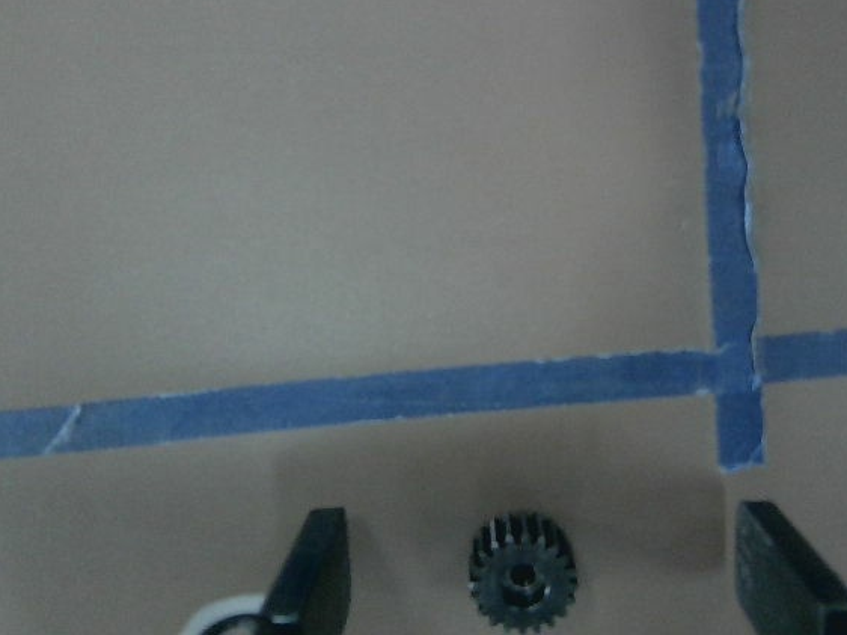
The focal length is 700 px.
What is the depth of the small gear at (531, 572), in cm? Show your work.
Real span ~ 2.1 cm
Endpoints: (469, 572), (574, 572)
Span in pixels = 574 - 469 = 105 px
Depth = focal length * real span / span in pixels = 700 * 2.1 / 105 = 14.0 cm
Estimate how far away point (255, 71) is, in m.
0.138
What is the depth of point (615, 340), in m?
0.145
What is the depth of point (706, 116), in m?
0.140
